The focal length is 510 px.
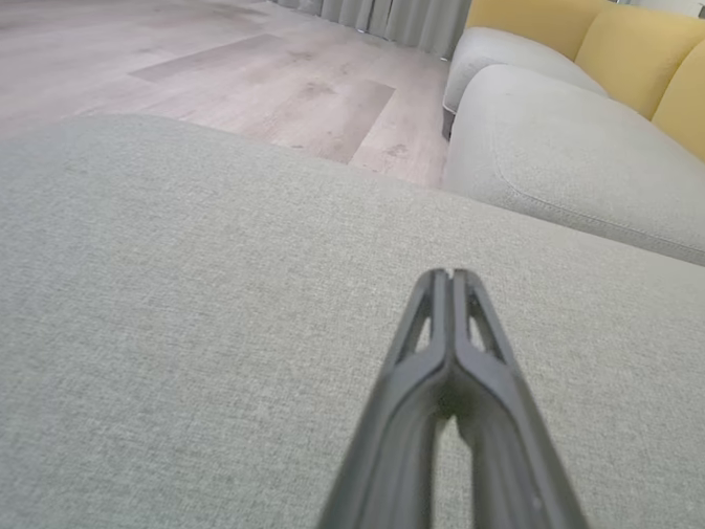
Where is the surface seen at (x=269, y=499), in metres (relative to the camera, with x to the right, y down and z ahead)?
(-0.028, 0.081, 0.187)

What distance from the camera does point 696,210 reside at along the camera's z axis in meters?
0.659

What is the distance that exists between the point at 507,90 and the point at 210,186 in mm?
944

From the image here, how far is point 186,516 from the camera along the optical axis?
7.08 inches

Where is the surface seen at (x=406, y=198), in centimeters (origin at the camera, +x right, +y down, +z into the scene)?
(4.6, -5.6, 42.8)

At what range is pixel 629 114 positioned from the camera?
125.1 cm

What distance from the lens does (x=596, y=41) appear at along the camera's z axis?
2190 millimetres

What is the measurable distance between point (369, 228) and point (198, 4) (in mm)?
2871

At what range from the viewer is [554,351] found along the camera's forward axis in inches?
10.84

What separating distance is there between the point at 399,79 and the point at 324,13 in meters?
1.288

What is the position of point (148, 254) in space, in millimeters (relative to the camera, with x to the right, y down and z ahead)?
(-105, -6, 288)

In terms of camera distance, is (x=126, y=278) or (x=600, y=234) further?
(x=600, y=234)

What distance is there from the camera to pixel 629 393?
0.839 ft

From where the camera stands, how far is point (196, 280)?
276 mm

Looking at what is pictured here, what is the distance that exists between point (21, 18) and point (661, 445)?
2.223 m

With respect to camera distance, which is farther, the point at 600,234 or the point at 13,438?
the point at 600,234

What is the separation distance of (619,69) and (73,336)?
207.5cm

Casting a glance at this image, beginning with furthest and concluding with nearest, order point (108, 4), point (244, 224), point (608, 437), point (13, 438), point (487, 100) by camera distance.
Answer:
1. point (108, 4)
2. point (487, 100)
3. point (244, 224)
4. point (608, 437)
5. point (13, 438)

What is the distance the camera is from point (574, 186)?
0.648 m

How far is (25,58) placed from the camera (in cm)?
152.8

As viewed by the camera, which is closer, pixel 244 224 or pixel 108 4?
pixel 244 224

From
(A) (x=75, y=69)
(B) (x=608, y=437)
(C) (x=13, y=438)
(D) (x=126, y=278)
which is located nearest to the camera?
(C) (x=13, y=438)

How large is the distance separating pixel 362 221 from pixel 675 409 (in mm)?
228
